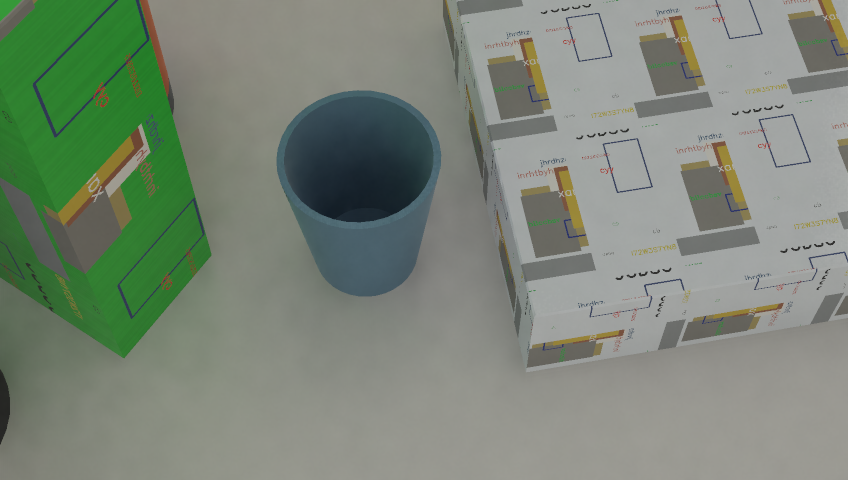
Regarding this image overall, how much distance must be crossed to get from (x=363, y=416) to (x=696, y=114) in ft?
0.622

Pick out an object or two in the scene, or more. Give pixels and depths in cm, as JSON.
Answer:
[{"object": "cup", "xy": [361, 181], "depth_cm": 61.1}]

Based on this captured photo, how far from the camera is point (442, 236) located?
623 millimetres

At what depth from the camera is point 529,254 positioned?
55.7 centimetres

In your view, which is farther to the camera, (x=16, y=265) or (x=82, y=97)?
(x=16, y=265)

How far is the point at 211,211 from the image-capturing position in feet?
2.066

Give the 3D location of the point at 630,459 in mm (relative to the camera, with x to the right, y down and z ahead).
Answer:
(85, 90, 571)

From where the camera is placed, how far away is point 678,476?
22.33 inches

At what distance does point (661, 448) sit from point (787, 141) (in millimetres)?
138

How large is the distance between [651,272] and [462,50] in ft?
0.468

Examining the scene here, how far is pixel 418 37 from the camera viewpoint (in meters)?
0.678

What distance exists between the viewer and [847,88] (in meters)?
0.597

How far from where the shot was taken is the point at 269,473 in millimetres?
568

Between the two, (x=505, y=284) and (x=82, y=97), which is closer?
(x=82, y=97)

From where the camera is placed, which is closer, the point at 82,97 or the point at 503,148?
the point at 82,97

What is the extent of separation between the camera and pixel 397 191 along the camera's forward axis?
1.997 feet

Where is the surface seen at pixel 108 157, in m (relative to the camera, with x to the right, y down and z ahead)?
(-0.113, -0.029, 0.498)

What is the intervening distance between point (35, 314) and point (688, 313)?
0.914ft
